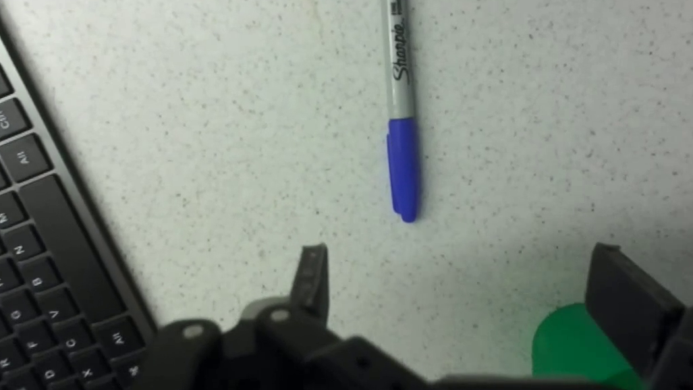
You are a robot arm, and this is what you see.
From the lens, the spot at pixel [329, 169] is about 0.250 meters away.
Taking depth into account, the spot at pixel [232, 146] and the spot at pixel [329, 169] are 0.051 meters apart.
From where the picture was taken, the spot at pixel [424, 371] is about 0.268 meters away.
